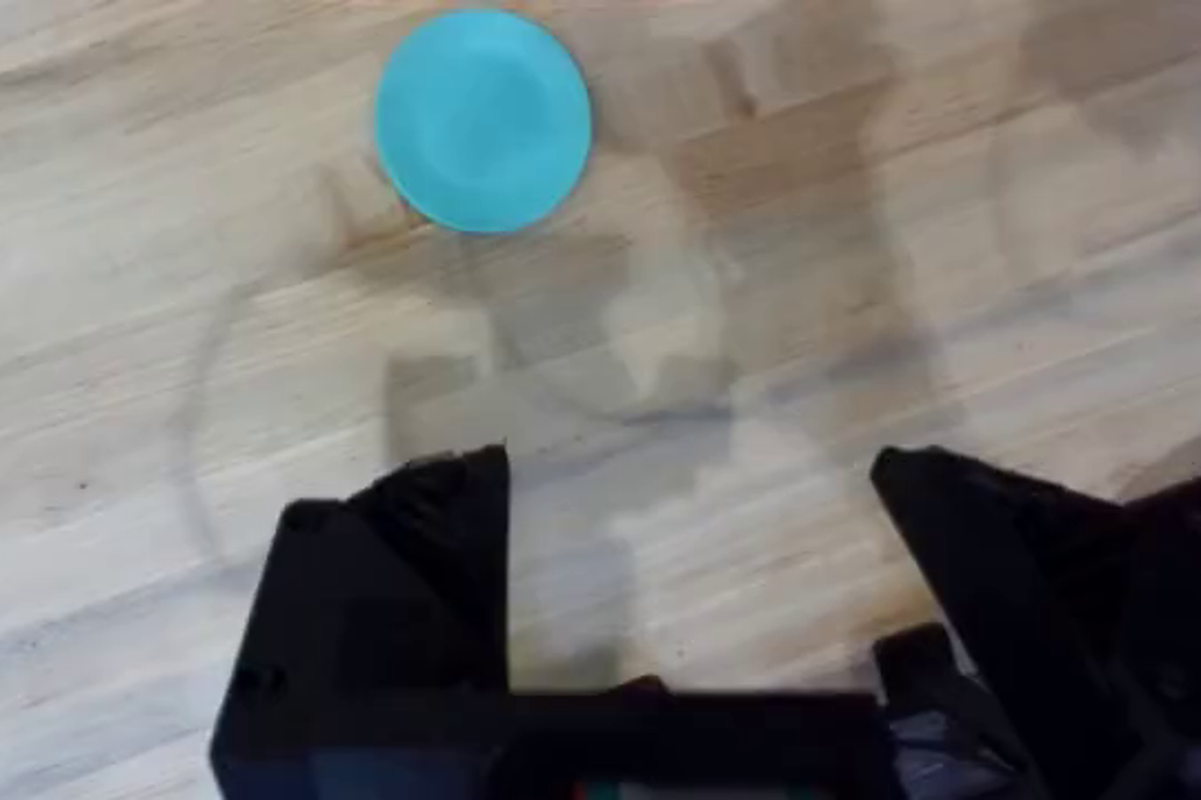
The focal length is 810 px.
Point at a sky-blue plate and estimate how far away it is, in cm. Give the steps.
Position in the image: (483, 98)
Opposite edges: (376, 122), (590, 122)
Size in pixels = 590 − 376 = 214 px
Actual size ≈ 11.3 cm
Depth = focal length × actual size ÷ size in pixels = 810 × 11.3 ÷ 214 = 42.8 cm
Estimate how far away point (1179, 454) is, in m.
0.497
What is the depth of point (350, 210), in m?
0.436
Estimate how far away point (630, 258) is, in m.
0.453
